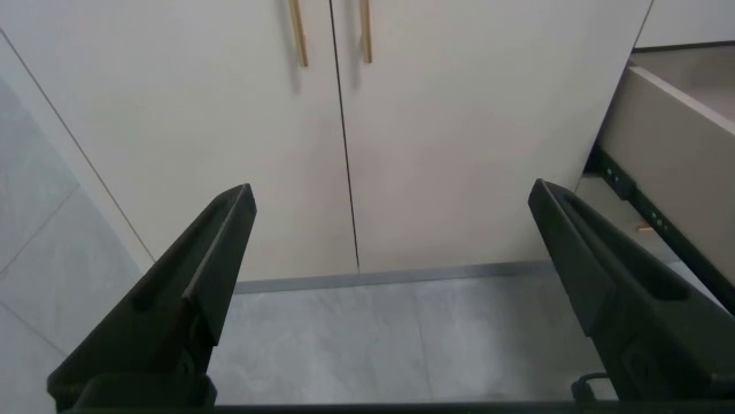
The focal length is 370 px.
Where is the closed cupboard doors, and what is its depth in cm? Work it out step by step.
Location: (461, 115)
Opposite edges: (347, 135), (595, 135)
Size in the image = 595 − 347 = 248 px
Physical size ≈ 40.6 cm
Depth = focal length × physical size / size in the image = 370 × 40.6 / 248 = 60.6 cm
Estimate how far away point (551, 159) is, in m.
0.631
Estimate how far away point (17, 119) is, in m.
0.496
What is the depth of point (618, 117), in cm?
57.1
